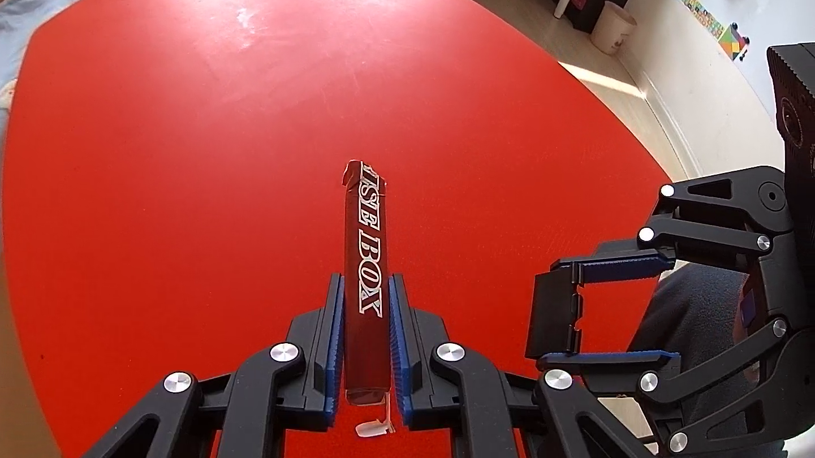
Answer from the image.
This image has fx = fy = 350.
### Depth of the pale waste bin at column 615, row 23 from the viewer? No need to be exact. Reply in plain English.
The depth is 116 cm.

